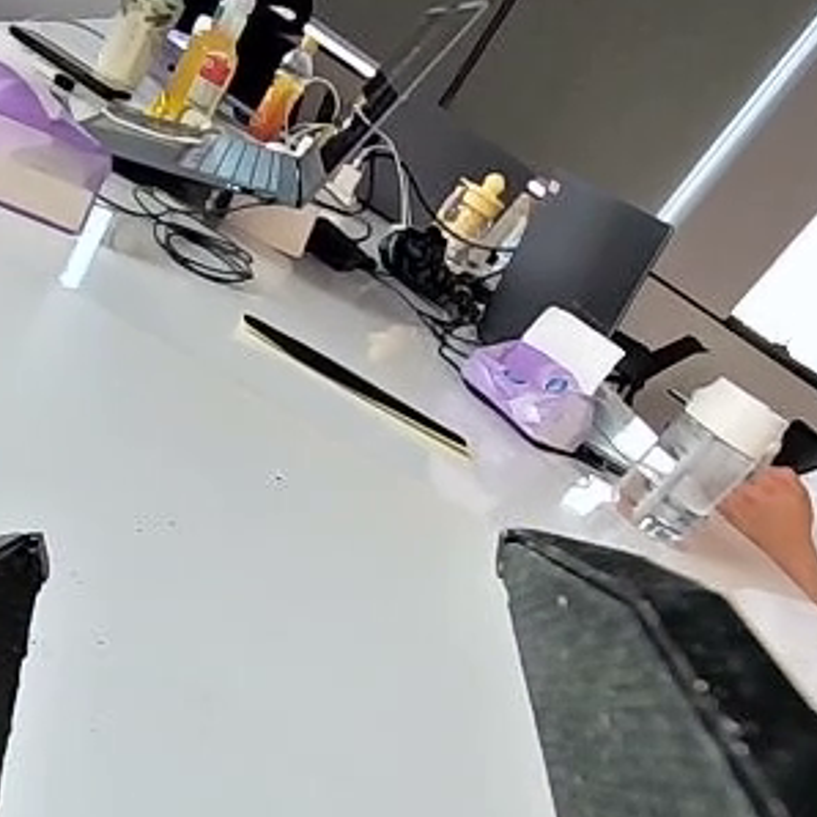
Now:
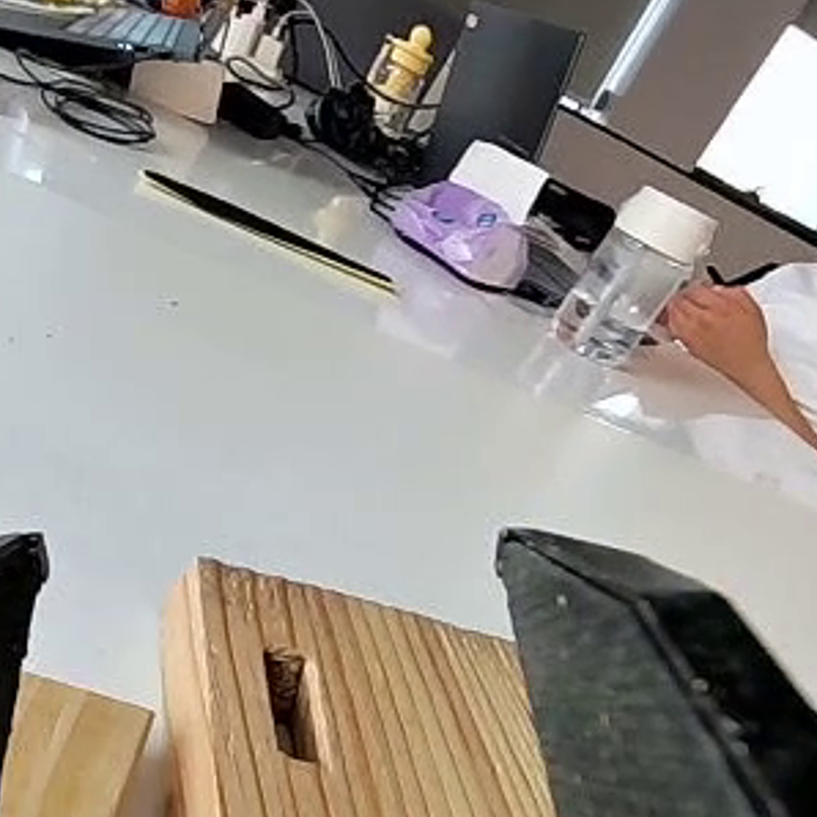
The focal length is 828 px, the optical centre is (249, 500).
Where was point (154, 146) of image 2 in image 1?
[251, 285]
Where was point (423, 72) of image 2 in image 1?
[492, 215]
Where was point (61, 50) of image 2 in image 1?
[174, 184]
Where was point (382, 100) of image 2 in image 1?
[451, 238]
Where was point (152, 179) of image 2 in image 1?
[249, 324]
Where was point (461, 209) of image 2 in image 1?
[533, 371]
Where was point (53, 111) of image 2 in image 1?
[162, 246]
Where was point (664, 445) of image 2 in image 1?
hidden
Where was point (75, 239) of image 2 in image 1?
[189, 402]
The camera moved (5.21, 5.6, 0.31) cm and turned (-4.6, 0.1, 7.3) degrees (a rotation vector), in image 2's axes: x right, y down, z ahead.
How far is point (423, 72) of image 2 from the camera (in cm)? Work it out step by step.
Match in image 1: (492, 215)
Lens distortion: small
With the camera's turn undone = (492, 215) rotated by (4.6, -0.1, -7.3) degrees = (455, 109)
Shift in y = 109 - 72 = 37 px
Pixels from centre = 109 - 500 = -391 px
Depth = (focal length * move down - pixels from centre * move ahead) / shift = (828 * 5.6 - (-391) * 0.31) / 37 = (4636.8 - (-121.21)) / 37 = 4758.01 / 37 = 128.6 cm
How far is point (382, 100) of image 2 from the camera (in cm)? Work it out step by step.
Match in image 1: (451, 238)
Lens distortion: small
With the camera's turn undone = (451, 238) rotated by (4.6, -0.1, -7.3) degrees = (415, 139)
Shift in y = 139 - 100 = 39 px
Pixels from centre = 139 - 500 = -361 px
Depth = (focal length * move down - pixels from centre * move ahead) / shift = (828 * 5.6 - (-361) * 0.31) / 39 = (4636.8 - (-111.91)) / 39 = 4748.71 / 39 = 121.8 cm
